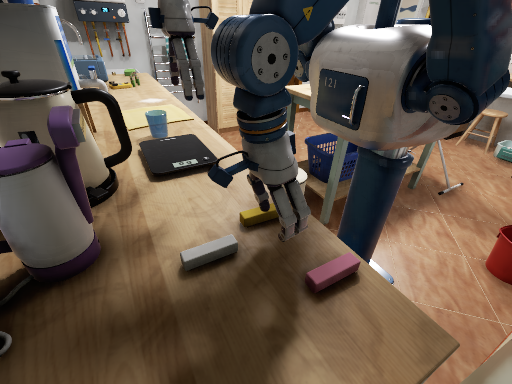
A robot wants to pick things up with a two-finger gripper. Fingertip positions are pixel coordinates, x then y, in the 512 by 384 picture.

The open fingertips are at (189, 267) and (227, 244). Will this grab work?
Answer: No

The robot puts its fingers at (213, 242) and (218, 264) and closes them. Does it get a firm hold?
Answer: Yes

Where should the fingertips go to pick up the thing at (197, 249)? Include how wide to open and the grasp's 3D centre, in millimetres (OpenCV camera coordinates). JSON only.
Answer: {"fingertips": [[198, 242], [222, 269]], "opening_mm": 74, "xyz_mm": [-75, 102, 406]}

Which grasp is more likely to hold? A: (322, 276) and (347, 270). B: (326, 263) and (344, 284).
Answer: B

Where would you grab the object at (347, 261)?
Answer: [[322, 264], [343, 286]]

